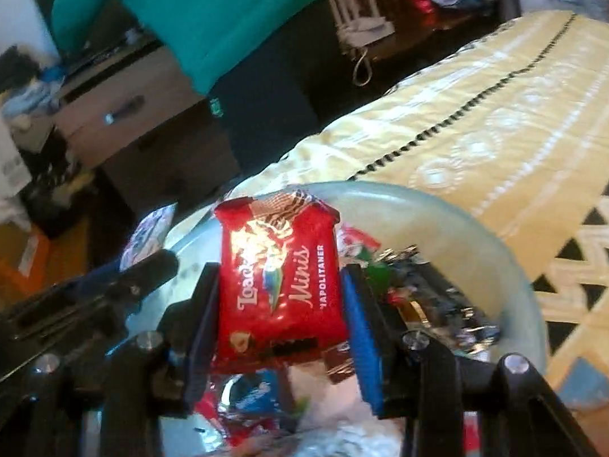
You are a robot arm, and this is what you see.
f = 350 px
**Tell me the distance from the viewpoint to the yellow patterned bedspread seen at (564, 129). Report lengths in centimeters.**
43 cm

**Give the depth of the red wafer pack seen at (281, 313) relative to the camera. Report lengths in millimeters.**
107 mm

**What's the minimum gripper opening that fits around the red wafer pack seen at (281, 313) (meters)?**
0.04 m

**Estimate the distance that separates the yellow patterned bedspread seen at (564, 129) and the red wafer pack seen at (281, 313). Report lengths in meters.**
0.60 m

